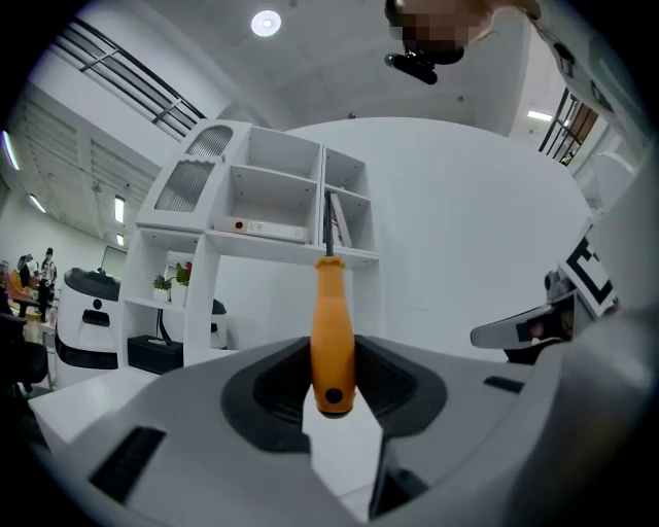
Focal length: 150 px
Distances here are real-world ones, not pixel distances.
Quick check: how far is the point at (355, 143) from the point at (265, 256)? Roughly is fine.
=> That's roughly 146 centimetres.
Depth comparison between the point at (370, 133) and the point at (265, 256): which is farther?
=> Farther: the point at (370, 133)
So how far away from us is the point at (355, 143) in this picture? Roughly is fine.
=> It's 133 centimetres away.
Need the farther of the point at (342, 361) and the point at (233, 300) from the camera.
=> Probably the point at (233, 300).
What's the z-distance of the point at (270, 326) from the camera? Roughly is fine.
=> Estimated at 111 centimetres.
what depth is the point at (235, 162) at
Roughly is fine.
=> Roughly 57 centimetres from the viewpoint.
